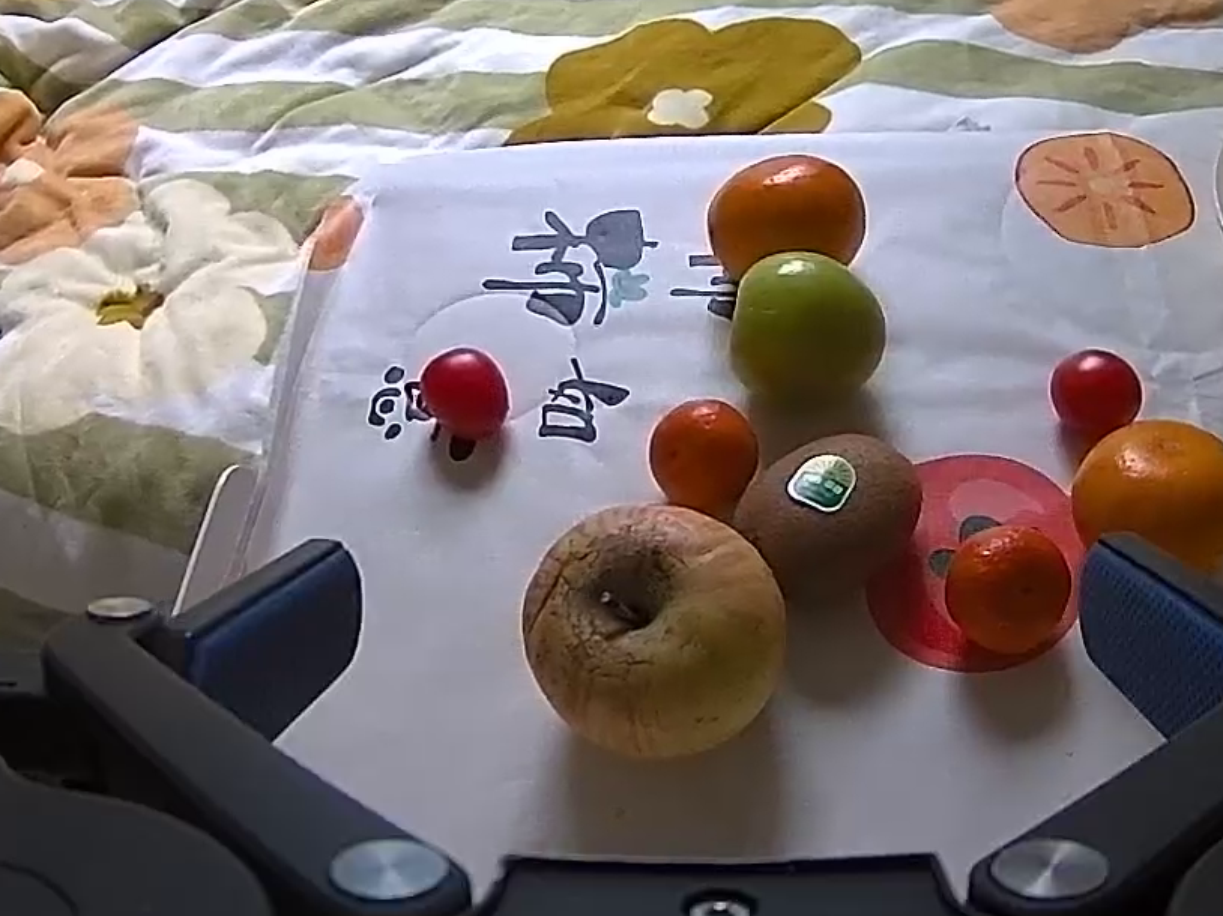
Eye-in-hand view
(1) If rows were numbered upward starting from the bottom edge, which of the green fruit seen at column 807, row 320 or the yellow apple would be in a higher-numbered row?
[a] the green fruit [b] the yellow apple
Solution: [a] the green fruit
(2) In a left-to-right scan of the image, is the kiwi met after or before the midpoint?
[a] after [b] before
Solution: [a] after
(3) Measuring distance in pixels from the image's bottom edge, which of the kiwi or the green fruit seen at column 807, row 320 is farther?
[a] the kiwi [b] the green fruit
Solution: [b] the green fruit
